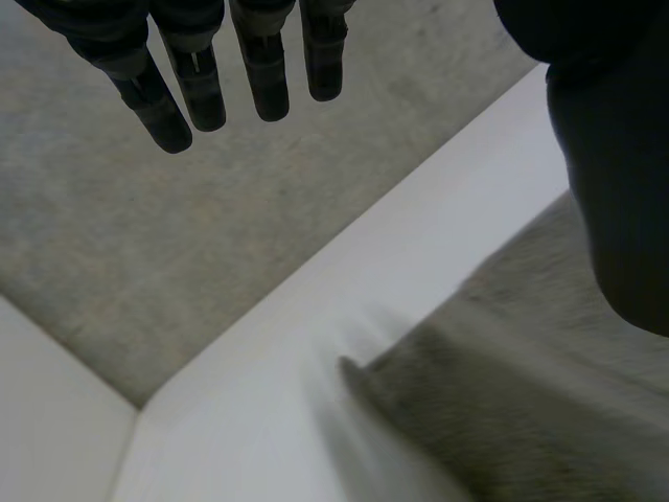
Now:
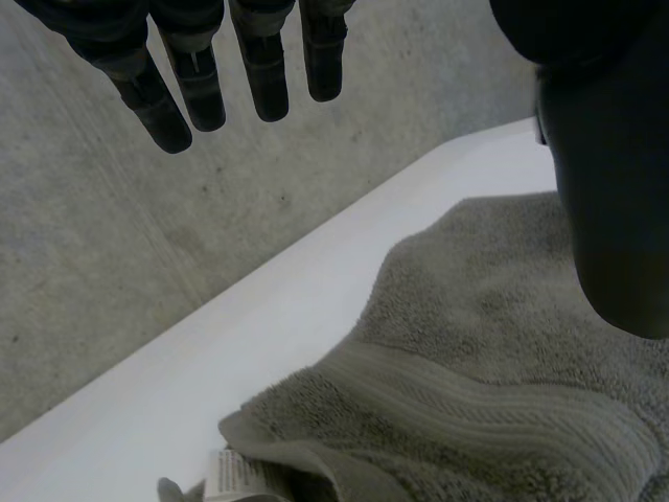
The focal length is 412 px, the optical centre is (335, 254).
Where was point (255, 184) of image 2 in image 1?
[471, 20]
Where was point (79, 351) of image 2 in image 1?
[330, 204]
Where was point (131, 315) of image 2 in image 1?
[367, 169]
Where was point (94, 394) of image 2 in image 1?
[354, 236]
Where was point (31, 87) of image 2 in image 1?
out of view
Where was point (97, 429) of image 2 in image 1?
[378, 252]
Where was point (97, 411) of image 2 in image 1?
[368, 244]
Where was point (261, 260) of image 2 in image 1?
[481, 107]
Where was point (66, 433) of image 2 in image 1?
[345, 262]
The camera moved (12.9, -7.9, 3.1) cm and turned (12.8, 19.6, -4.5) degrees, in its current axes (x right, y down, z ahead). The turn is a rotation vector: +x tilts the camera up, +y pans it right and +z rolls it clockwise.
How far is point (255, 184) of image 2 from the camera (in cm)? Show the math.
Match in image 1: (471, 20)
Lens distortion: small
Without the rotation = (471, 20) rotated by (-12.8, -19.6, 4.5) degrees = (332, 143)
Disparity in x = 332 - 255 = 77 px
Pixels from centre = 332 - 335 = -3 px
Depth = (focal length × move right - pixels from centre × move ahead) / disparity = (412 × 12.9 - (-3) × 3.1) / 77 = (5314.8 - (-9.3)) / 77 = 5324.1 / 77 = 69.1 cm
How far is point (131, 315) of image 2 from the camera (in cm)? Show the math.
Match in image 1: (367, 169)
Lens distortion: small
Without the rotation = (367, 169) rotated by (-12.8, -19.6, 4.5) degrees = (227, 259)
Disparity in x = 227 - 131 = 96 px
Pixels from centre = 227 - 335 = -108 px
Depth = (focal length × move right - pixels from centre × move ahead) / disparity = (412 × 12.9 - (-108) × 3.1) / 96 = (5314.8 - (-334.8)) / 96 = 5649.6 / 96 = 58.9 cm
